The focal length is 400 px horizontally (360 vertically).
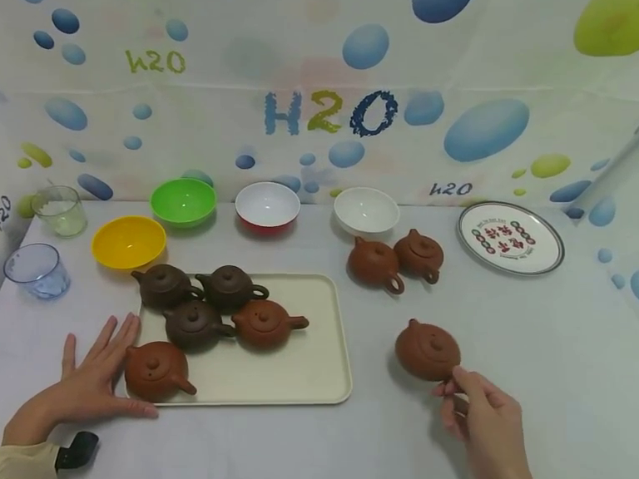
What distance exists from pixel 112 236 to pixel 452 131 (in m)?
0.569

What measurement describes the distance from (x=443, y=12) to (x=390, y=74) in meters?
0.096

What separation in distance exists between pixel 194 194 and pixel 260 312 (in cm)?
27.2

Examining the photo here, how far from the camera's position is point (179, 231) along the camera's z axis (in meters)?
0.687

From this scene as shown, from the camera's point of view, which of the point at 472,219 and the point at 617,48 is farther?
the point at 472,219

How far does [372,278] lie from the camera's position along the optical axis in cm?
65.4

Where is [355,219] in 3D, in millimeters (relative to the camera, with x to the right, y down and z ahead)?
(60, -38, 712)

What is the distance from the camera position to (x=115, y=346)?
0.507 meters

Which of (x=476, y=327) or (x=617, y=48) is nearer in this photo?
(x=617, y=48)

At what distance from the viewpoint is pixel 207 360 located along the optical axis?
54.4 cm

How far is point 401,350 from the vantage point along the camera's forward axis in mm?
542

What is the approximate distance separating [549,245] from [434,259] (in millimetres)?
246

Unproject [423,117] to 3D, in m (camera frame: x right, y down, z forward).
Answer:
(0.155, -0.207, 0.635)

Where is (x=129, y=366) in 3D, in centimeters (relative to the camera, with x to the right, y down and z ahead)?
(-24.0, 17.9, 47.6)

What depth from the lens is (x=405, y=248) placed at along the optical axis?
0.679 metres

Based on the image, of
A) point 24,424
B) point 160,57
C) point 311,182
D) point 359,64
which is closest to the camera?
point 24,424

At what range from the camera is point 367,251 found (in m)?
0.650

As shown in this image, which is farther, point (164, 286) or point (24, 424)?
point (164, 286)

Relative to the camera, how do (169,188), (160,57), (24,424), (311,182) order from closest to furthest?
(24,424)
(160,57)
(169,188)
(311,182)

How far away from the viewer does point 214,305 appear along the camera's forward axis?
0.558 metres

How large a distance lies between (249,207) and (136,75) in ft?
0.901

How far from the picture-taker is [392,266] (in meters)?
0.649

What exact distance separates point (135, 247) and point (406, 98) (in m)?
0.482
